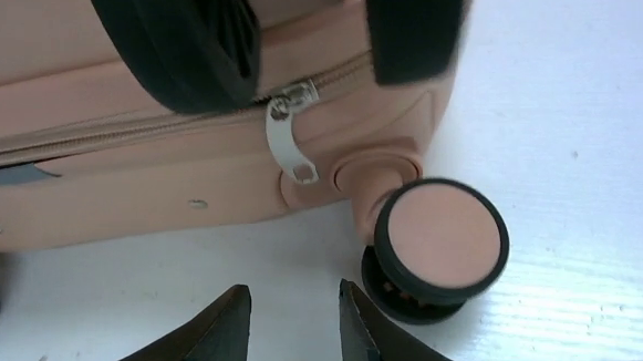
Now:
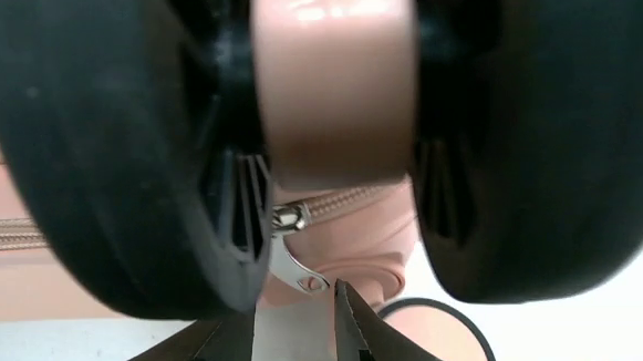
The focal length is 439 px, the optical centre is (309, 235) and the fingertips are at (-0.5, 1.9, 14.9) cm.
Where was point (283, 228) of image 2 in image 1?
[284, 115]
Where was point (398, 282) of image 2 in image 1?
[415, 170]
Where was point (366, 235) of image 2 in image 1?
[375, 115]
